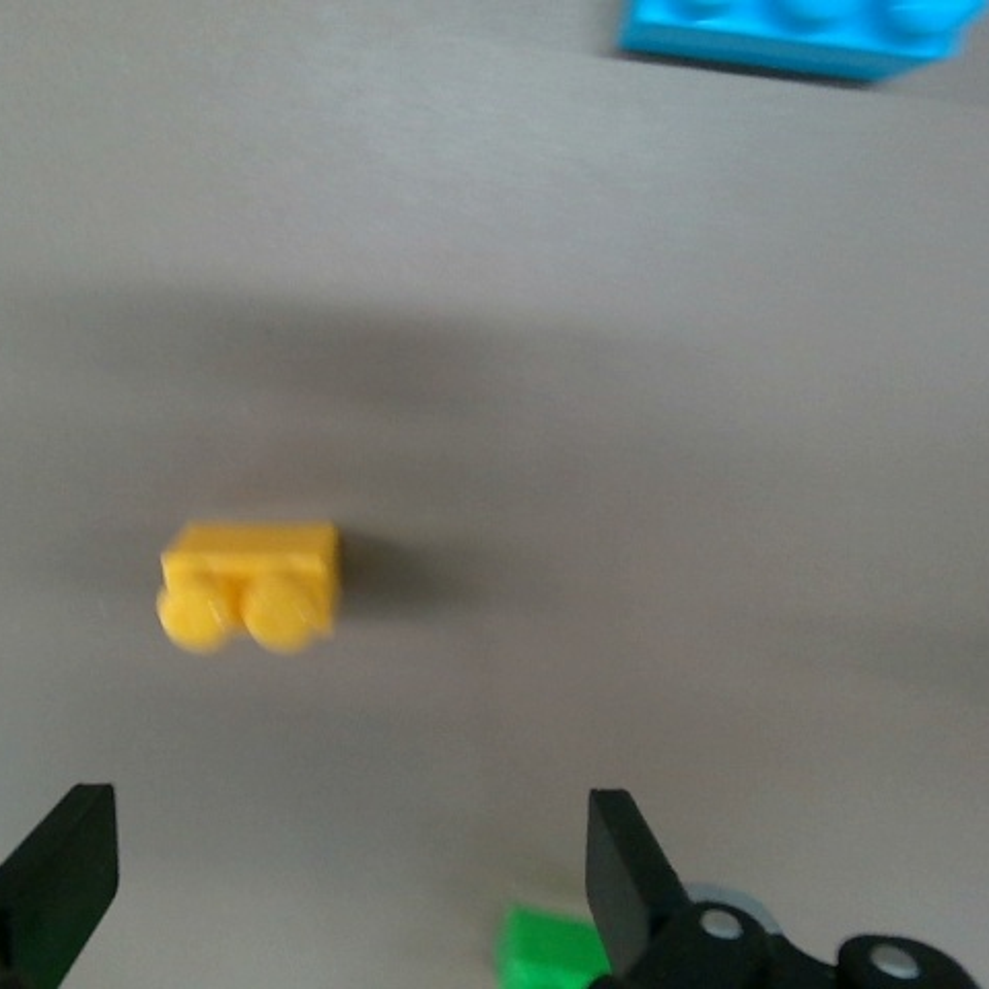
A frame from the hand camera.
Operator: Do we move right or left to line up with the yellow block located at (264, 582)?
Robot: Left.
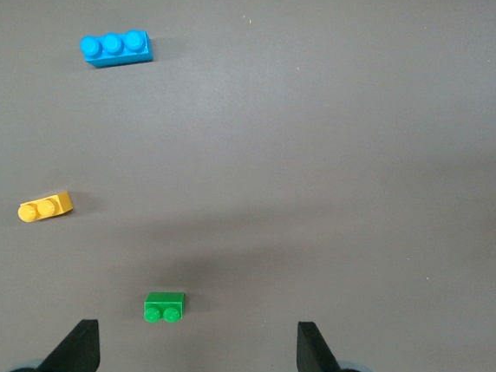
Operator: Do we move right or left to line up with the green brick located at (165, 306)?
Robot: Left.
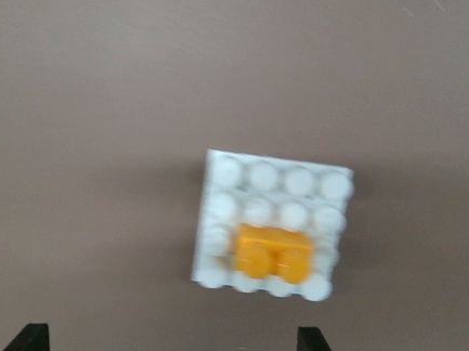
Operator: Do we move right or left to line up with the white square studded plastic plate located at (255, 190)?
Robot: Right.
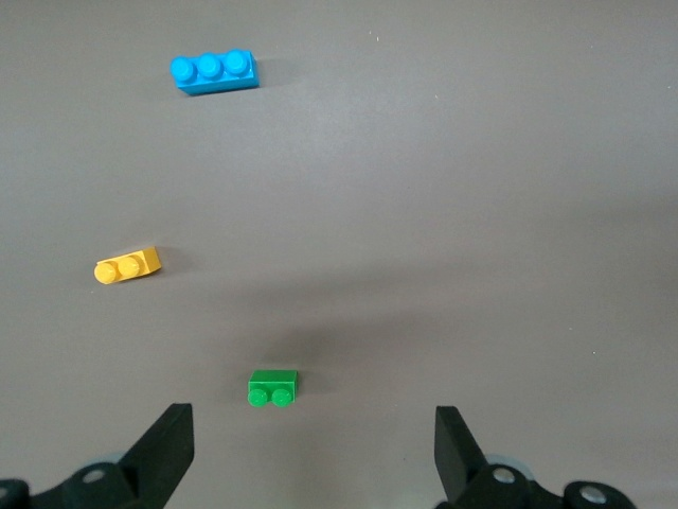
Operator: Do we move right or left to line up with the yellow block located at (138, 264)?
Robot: Left.
